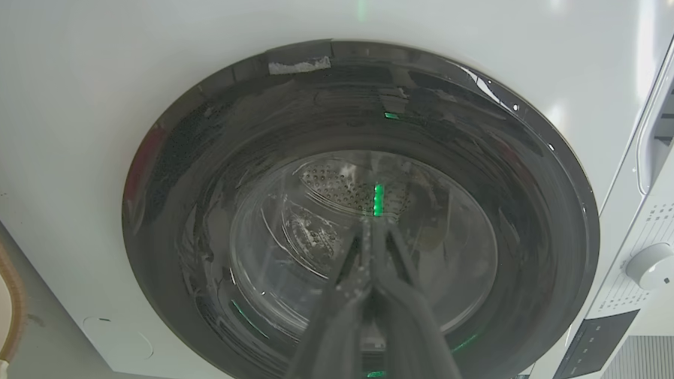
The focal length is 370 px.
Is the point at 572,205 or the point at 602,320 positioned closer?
the point at 572,205

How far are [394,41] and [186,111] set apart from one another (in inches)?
7.10

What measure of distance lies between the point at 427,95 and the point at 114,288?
0.493m

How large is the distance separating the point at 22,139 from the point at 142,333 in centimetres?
32.3

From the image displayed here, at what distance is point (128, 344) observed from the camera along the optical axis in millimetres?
611

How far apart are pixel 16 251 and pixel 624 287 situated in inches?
31.81

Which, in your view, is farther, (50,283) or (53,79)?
(50,283)

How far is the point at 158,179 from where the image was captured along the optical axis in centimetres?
37.1

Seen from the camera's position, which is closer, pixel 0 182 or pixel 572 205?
pixel 572 205

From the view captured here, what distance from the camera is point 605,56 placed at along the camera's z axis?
0.886 feet

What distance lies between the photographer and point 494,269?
396mm

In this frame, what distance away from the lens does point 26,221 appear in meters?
0.486

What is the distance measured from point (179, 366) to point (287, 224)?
1.178ft

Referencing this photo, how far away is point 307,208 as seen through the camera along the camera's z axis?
44.6 cm

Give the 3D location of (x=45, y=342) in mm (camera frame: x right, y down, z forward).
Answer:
(-429, 226, 568)

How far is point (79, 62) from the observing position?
0.353 meters

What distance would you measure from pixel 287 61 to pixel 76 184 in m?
0.305

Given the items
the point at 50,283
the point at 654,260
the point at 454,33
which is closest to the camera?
the point at 454,33

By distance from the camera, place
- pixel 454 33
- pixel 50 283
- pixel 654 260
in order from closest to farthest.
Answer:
pixel 454 33 < pixel 654 260 < pixel 50 283

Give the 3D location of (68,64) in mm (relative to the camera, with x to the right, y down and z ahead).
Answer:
(-241, -112, 357)

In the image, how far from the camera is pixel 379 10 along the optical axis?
0.280 metres

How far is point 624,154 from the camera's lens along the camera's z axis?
318 millimetres

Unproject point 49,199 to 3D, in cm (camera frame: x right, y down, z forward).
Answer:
(-33.0, 1.2, 45.6)
